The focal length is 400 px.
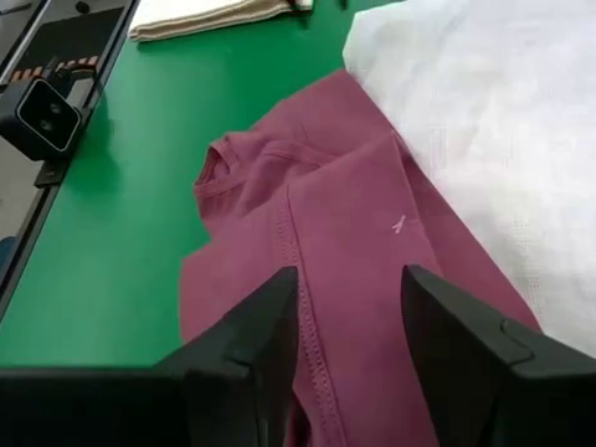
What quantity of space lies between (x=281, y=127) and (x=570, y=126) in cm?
14.1

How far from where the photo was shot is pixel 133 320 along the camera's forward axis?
9.07 inches

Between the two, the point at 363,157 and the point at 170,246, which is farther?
the point at 170,246

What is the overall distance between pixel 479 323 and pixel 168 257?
20.8 cm

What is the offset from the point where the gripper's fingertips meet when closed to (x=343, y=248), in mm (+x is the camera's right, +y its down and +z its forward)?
(3, -10, 36)

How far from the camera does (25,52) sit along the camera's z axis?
2294 mm

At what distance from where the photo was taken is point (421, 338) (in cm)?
9.0

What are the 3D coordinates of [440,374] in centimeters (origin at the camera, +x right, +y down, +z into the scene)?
(2.9, 3.1, 8.2)

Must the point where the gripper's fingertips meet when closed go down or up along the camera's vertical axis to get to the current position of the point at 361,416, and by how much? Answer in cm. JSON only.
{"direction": "down", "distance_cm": 3.8}

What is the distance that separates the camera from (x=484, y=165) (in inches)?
6.74

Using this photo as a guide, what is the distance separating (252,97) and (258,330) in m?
0.268

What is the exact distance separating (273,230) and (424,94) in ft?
0.351

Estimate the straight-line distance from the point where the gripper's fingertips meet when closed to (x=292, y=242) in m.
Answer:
0.048

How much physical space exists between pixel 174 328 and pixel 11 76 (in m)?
2.591

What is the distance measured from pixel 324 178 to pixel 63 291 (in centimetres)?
19.2

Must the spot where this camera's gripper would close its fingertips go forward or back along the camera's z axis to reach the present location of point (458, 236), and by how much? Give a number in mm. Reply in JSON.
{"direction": "forward", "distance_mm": 43}

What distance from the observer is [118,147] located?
1.042 feet

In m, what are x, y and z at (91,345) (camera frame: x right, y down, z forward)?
(-0.116, 0.069, 0.228)

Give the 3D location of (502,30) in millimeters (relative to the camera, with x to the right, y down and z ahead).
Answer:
(105, -99, 203)

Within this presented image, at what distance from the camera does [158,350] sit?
0.711 feet

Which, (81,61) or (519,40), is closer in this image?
(519,40)

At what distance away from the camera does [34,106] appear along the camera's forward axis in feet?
0.970

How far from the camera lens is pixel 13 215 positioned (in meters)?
1.623

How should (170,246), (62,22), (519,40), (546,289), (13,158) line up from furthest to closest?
(62,22) > (13,158) > (170,246) > (519,40) > (546,289)

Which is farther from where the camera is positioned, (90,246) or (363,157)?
(90,246)

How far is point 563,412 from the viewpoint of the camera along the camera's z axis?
49 millimetres

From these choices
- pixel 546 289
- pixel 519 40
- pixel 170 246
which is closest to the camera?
pixel 546 289
